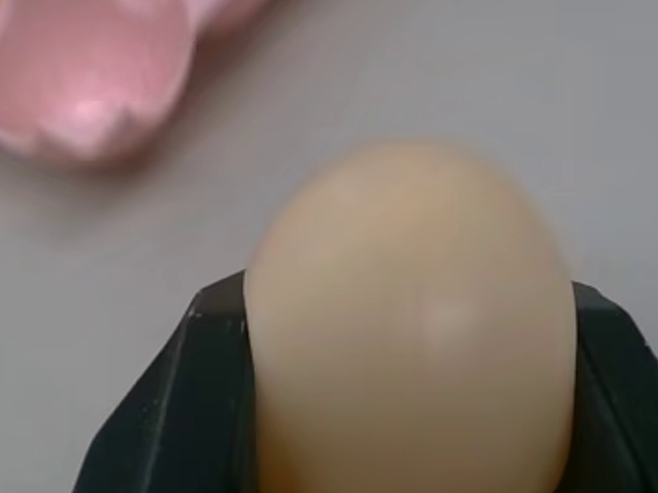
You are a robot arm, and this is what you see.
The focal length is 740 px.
Query: Checking: how far is the pale orange loose egg at <412, 352> from my camera right now?
Options: 1 inch | 2 inches | 3 inches | 4 inches
Result: 3 inches
Query: Checking: how far is the surface at <103, 200> from my camera right now?
Options: 6 inches | 2 inches | 1 inch | 3 inches
Result: 6 inches
Query: Checking: how far is the surface at <483, 329> from my camera right now?
Options: 1 inch | 3 inches
Result: 3 inches
Query: Checking: how far is the surface at <268, 359> from my camera right now?
Result: 3 inches
Query: Checking: how far is the surface at <485, 215> from my camera right now?
Options: 1 inch | 3 inches | 4 inches | 2 inches
Result: 3 inches
Query: Checking: how far is the surface at <221, 342> from my camera right now?
Options: 6 inches | 3 inches | 10 inches | 2 inches
Result: 3 inches
